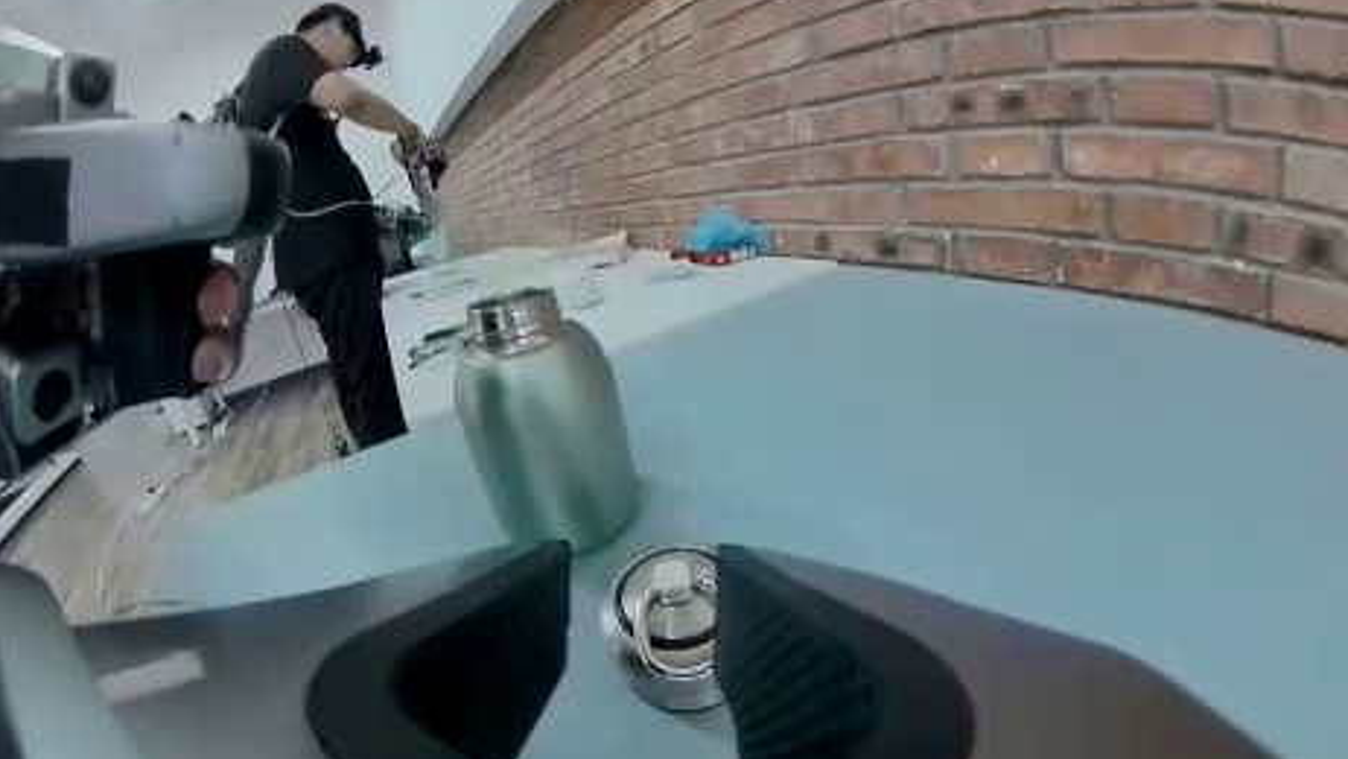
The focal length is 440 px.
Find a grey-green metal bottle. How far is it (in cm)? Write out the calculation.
Location: (538, 389)
Opposite edges: (467, 442), (620, 403)
Size in the image = sqrt((620 - 467)^2 + (442 - 403)^2) = 158 px
Physical size: about 6.7 cm
Distance from the camera = focal length * physical size / size in the image = 440 * 6.7 / 158 = 18.7 cm
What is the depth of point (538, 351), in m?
0.170
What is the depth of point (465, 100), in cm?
157.9
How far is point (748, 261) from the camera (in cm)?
66.7
